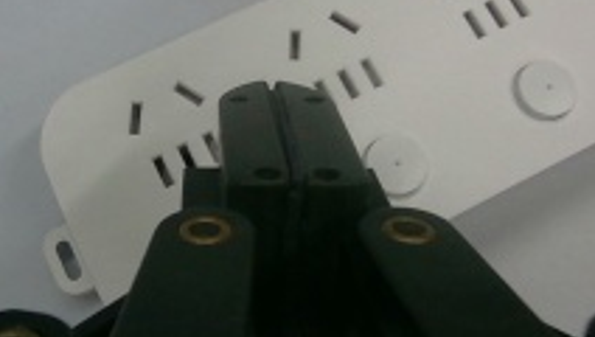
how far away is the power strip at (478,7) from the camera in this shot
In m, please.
Looks like 0.155 metres.
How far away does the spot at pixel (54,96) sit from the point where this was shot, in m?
Its depth is about 0.167 metres.
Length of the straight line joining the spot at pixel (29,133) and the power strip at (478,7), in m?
I get 0.124 metres.
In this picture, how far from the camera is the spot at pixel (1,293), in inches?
The spot at pixel (1,293) sits about 6.0 inches away.
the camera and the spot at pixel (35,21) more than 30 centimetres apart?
no
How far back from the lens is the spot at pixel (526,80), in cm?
I'd estimate 15.1 centimetres.
